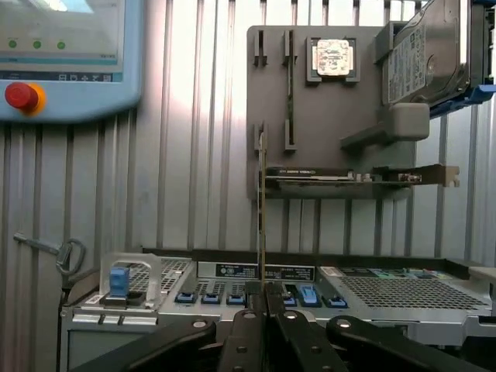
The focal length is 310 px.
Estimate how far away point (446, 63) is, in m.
0.255
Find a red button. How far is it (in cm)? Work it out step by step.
Location: (21, 96)
Endpoints: (17, 108), (26, 83)
Apparent span = √((26 − 17)² + (108 − 83)²) = 27 px
Actual span ≈ 2.9 cm
Depth = focal length × actual span ÷ apparent span = 310 × 2.9 ÷ 27 = 33.3 cm
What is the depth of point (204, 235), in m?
0.384
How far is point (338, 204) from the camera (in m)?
0.389
